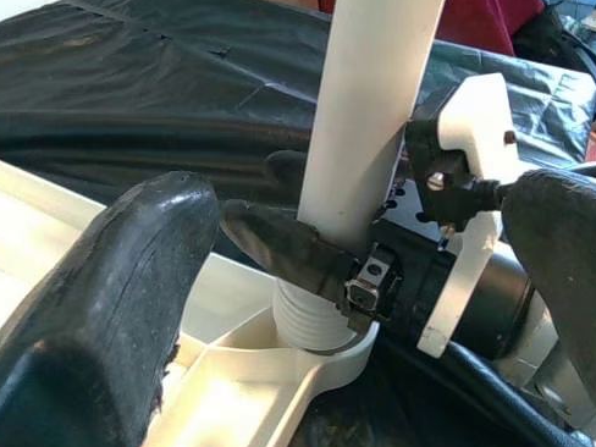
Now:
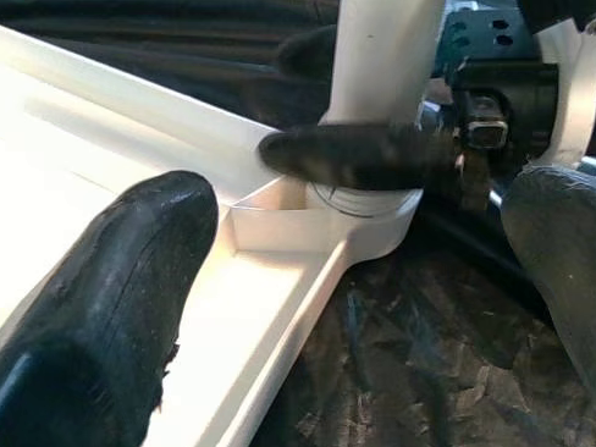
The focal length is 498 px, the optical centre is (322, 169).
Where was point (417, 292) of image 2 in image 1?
[373, 419]
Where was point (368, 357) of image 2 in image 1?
out of view
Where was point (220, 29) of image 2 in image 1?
[206, 159]
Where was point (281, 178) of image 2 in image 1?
[255, 318]
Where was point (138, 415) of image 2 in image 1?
on the gripper
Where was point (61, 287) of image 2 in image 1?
on the gripper
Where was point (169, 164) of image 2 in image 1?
hidden
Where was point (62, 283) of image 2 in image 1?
on the gripper
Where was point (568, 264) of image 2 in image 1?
on the gripper
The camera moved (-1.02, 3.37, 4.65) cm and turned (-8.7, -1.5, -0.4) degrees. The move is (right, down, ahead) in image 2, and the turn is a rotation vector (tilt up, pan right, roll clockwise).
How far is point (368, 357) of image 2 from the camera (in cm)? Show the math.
In image 1: out of view, so can't triangulate
Depth by eye ≈ 20.4 cm
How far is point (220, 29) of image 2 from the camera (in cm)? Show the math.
In image 1: (206, 159)
Lens distortion: small
Corrected for the turn = (206, 159) rotated by (8.7, 1.5, 0.4) degrees = (218, 82)
Parallax in y = 82 − 29 = 53 px
Pixels from centre = 82 − 169 = -87 px
Depth = (focal length × move down − pixels from centre × move ahead) ÷ parallax = (498 × 3.37 − (-87) × 4.65) ÷ 53 = (1678.26 − (-404.55)) ÷ 53 = 2082.81 ÷ 53 = 39.3 cm
